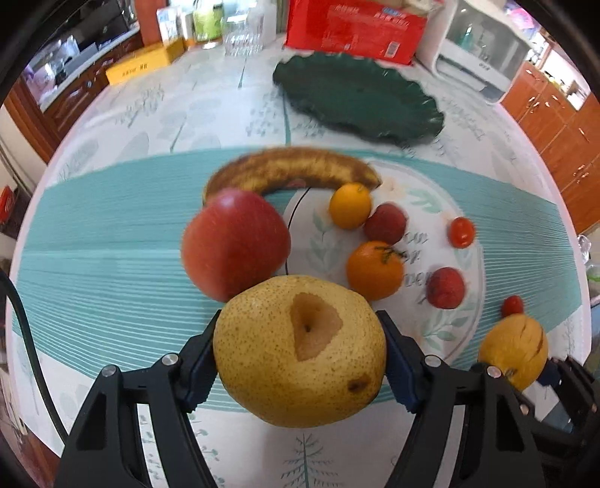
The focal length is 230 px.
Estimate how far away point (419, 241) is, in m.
0.182
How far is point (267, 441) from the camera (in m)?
0.120
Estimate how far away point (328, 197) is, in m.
0.190
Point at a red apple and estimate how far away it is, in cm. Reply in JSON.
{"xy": [236, 243], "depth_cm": 10.8}
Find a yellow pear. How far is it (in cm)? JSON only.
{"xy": [299, 346], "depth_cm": 7.3}
